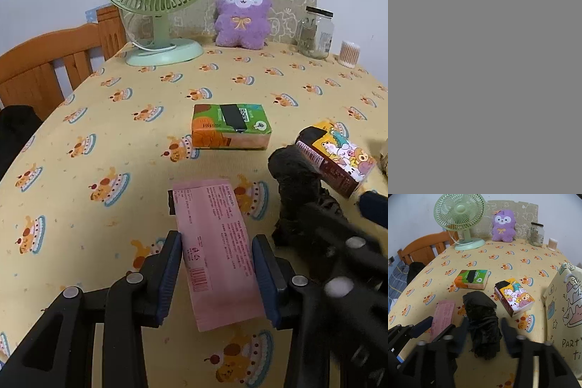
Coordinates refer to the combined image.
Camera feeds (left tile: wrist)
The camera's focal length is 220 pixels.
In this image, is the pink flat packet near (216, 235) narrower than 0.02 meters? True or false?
False.
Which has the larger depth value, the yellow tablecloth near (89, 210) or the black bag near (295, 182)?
The yellow tablecloth.
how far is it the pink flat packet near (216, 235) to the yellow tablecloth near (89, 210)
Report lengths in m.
0.111 meters.
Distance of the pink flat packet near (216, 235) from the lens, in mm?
122 millimeters.
